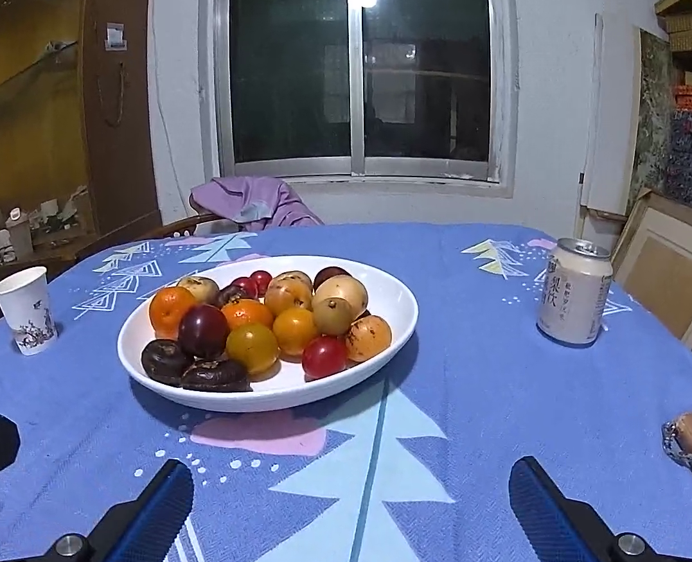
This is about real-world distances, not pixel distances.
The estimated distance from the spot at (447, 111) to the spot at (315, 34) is 0.6 meters.
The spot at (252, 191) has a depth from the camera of 1.2 meters.
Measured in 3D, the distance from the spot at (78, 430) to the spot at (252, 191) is 1.1 meters.
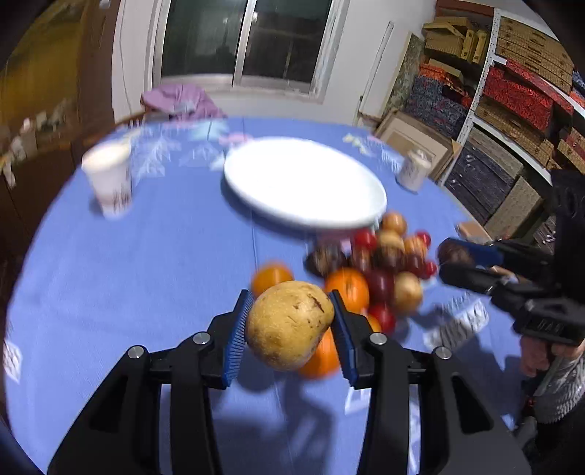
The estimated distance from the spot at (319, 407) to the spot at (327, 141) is 0.6 meters.
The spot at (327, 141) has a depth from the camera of 0.5 meters.
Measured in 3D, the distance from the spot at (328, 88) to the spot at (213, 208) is 1.4 meters.
